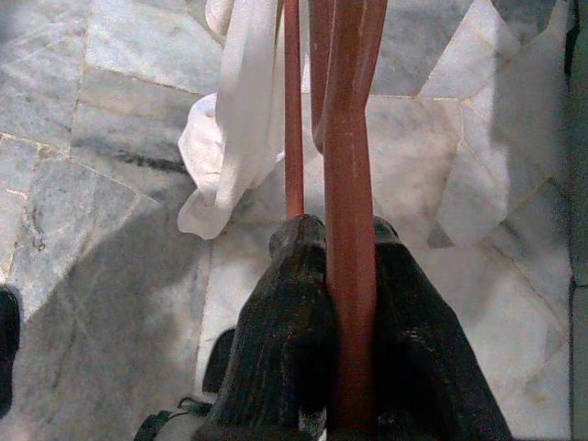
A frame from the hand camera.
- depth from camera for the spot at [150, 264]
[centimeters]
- 62.5 centimeters.
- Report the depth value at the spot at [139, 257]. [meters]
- 0.624 meters.
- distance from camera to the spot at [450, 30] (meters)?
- 0.799 meters.
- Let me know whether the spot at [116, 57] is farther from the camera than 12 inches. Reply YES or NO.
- YES.
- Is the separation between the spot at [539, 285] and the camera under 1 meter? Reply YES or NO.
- YES.
